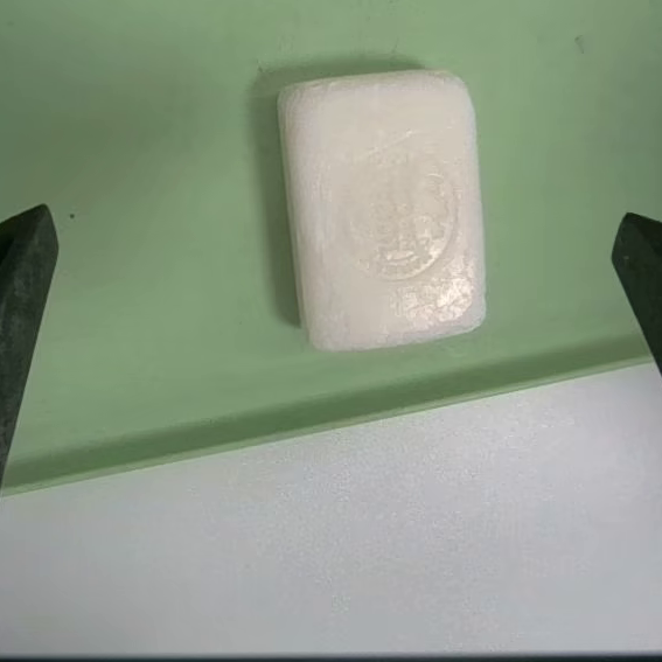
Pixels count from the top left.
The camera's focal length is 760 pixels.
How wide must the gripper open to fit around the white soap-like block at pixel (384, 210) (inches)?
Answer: 2.4
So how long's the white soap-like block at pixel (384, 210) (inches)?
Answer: 3.4
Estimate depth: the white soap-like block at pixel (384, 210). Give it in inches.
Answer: 9.2
